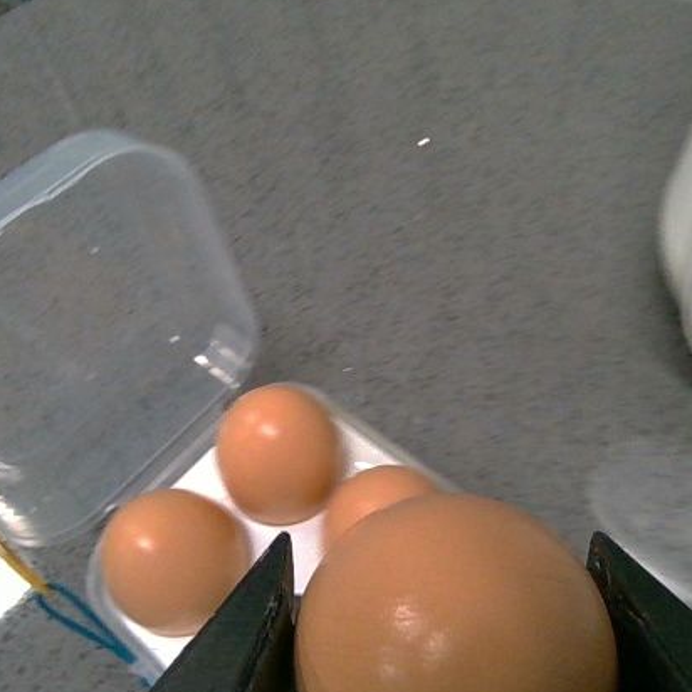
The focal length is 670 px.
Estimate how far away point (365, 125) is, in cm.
37.5
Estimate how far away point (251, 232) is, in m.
0.34
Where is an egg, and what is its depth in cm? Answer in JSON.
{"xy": [457, 645], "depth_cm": 7.1}
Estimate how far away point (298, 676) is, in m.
0.08
